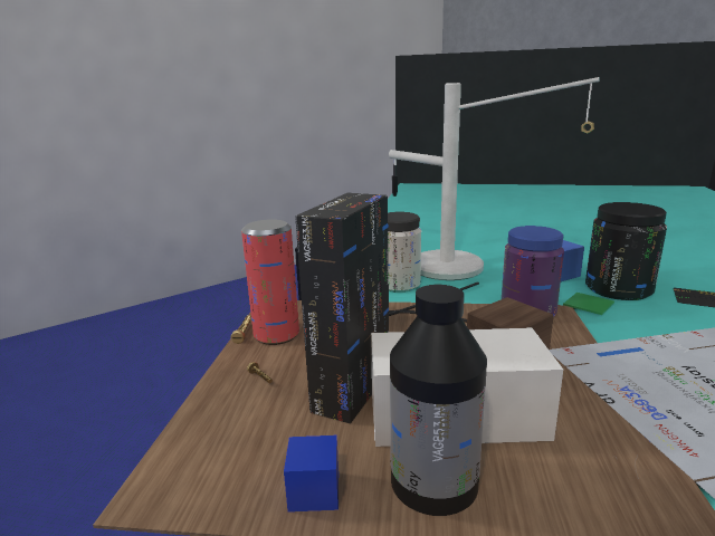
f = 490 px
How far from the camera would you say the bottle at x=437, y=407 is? 0.299 meters
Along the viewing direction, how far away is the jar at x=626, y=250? 0.621 meters
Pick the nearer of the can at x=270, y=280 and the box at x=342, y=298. the box
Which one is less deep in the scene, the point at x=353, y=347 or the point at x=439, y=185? the point at x=353, y=347
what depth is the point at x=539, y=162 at 1.375 meters
